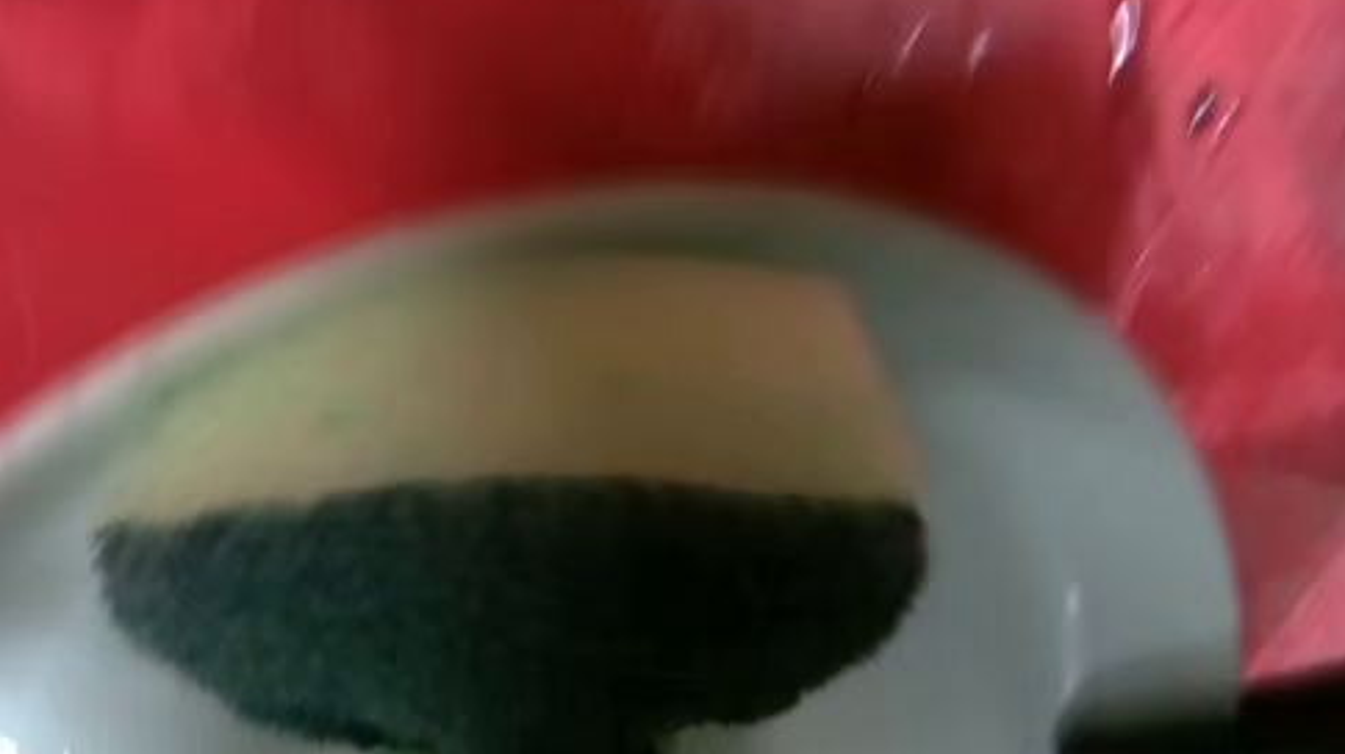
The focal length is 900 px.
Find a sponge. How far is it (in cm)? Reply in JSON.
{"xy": [514, 528], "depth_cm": 8.7}
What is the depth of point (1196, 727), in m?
0.121
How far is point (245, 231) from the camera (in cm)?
8.0
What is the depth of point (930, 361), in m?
0.111
